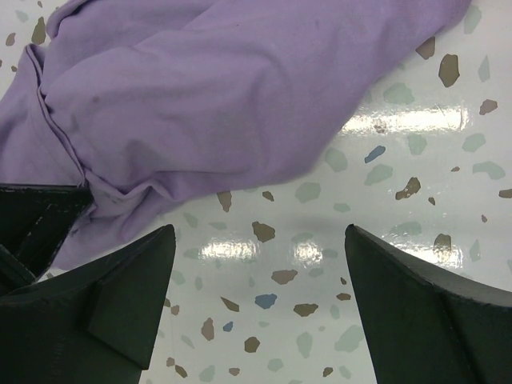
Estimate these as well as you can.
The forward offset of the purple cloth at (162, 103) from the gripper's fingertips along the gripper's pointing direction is 104 mm.
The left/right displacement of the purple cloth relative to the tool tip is 67 mm to the left.
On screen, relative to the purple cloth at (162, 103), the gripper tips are lower.
